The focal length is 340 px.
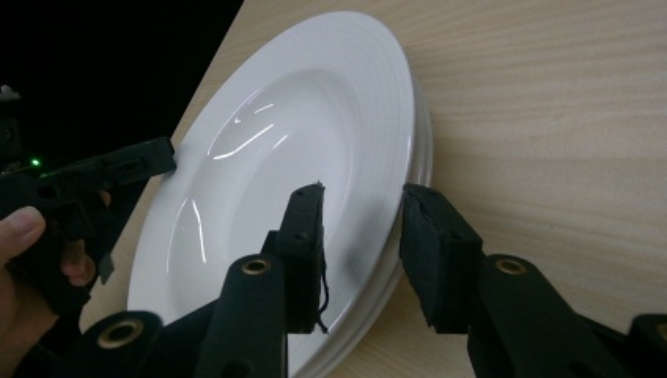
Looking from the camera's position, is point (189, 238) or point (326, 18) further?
point (189, 238)

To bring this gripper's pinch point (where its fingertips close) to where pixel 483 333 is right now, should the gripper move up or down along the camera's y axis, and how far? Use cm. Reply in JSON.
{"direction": "down", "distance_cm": 1.9}

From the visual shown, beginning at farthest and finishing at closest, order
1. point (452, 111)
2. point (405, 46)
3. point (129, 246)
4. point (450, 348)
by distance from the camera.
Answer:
point (129, 246) > point (405, 46) > point (452, 111) > point (450, 348)

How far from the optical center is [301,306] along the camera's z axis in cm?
7.5

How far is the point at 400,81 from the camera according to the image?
13.6cm

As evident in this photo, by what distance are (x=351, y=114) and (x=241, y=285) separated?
0.130m

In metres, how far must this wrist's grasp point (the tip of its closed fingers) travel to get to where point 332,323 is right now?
0.039

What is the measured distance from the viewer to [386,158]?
12.9 cm

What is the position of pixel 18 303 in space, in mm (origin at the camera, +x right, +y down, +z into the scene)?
(-211, 77, 228)

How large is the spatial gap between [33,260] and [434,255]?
0.901 ft

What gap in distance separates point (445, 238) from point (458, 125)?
0.380 ft

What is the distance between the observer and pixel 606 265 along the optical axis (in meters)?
0.112

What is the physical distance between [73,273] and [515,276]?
0.932 ft

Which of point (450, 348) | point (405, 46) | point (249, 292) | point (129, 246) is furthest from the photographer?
point (129, 246)

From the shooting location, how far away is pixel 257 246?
216 millimetres

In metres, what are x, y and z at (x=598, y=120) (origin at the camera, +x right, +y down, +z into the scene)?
(0.103, -0.026, 0.131)

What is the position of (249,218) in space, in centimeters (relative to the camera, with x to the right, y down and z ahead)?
(-5.6, 2.0, 23.1)

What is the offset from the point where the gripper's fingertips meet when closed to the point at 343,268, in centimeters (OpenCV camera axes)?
(-0.5, 2.1, 0.8)

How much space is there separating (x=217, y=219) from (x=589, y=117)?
21.8 cm

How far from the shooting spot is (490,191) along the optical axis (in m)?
0.147

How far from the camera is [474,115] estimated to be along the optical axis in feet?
0.548

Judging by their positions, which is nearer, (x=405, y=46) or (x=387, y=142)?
(x=387, y=142)

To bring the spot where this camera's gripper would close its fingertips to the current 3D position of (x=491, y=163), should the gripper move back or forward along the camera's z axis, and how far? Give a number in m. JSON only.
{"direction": "forward", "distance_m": 0.039}

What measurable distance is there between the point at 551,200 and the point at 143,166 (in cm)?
24.1

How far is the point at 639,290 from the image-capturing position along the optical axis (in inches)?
4.13

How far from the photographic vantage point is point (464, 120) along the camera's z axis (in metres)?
0.169

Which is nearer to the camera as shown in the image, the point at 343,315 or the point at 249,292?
the point at 249,292
